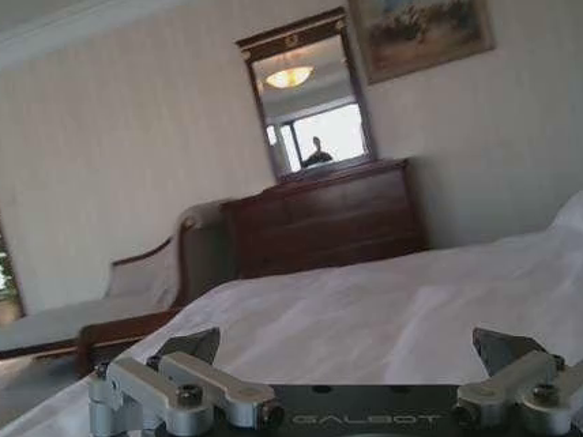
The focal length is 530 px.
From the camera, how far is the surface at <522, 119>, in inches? 123.5
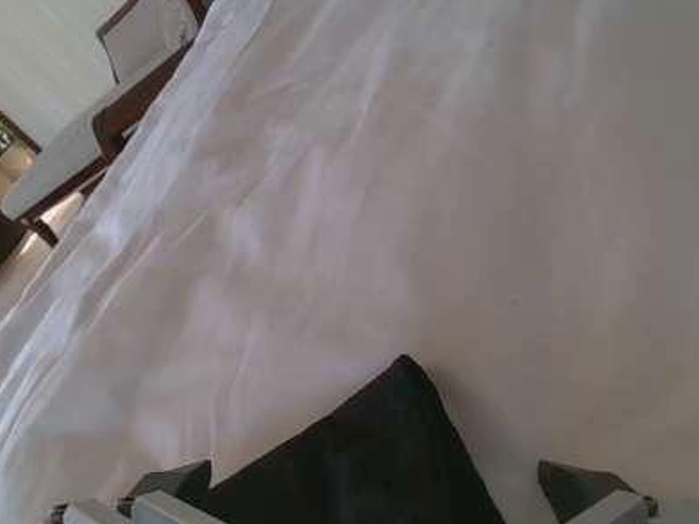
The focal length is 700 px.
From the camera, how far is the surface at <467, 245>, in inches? 10.7
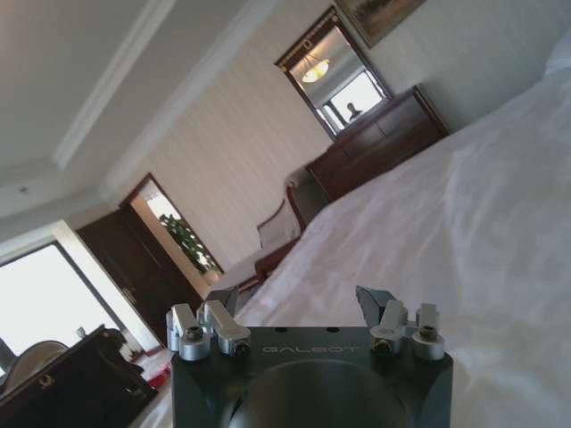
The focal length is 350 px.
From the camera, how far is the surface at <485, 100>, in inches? 114.4
